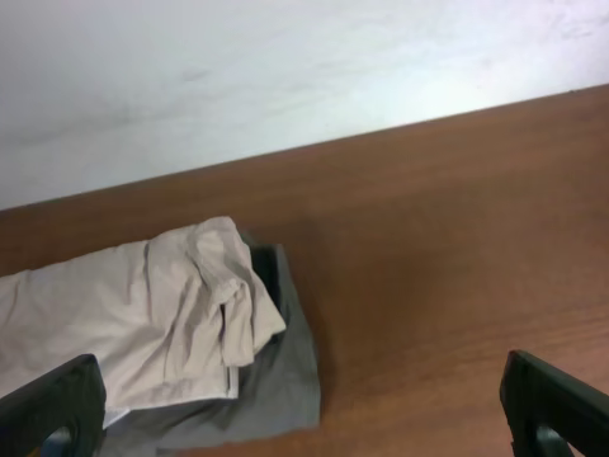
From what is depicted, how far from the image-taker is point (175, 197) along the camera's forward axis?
66.7 cm

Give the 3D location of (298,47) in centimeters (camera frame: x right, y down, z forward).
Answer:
(-0.8, -25.2, 57.4)

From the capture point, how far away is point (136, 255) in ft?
1.477

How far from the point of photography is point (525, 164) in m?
0.652

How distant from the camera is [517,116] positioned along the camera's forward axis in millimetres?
719

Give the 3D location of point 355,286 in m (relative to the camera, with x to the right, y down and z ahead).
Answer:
(0.068, 0.077, 0.549)

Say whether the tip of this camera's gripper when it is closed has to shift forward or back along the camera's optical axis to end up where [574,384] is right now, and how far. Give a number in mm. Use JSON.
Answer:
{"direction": "back", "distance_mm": 21}

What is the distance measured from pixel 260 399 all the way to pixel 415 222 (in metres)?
0.331

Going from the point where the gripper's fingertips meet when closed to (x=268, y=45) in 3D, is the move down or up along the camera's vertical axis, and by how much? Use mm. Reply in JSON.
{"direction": "up", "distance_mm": 284}

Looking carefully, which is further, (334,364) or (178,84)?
(178,84)

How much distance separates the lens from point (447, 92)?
0.690 metres

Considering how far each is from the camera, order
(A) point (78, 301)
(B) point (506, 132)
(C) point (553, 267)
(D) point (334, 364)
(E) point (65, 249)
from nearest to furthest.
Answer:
(A) point (78, 301) < (D) point (334, 364) < (C) point (553, 267) < (E) point (65, 249) < (B) point (506, 132)

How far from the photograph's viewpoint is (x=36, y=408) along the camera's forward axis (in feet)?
0.238

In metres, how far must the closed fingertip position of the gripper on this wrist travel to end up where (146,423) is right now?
0.383

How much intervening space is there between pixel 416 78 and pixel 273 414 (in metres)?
0.532

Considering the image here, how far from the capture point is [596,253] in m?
0.550

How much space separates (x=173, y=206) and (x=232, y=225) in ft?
0.790

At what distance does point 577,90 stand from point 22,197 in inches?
39.02

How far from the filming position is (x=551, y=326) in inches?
19.57

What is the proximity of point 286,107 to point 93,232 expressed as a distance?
14.11 inches

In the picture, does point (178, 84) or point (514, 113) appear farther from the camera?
point (514, 113)

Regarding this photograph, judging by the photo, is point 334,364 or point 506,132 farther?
point 506,132

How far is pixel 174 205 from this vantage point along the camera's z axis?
658 mm

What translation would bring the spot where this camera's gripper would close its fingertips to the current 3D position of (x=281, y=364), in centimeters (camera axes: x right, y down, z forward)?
(-2.5, 11.3, 34.9)

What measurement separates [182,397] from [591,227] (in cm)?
57.8

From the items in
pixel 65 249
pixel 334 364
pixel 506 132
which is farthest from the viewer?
pixel 506 132

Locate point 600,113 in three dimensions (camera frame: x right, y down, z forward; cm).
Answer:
(51.5, -20.0, 70.7)
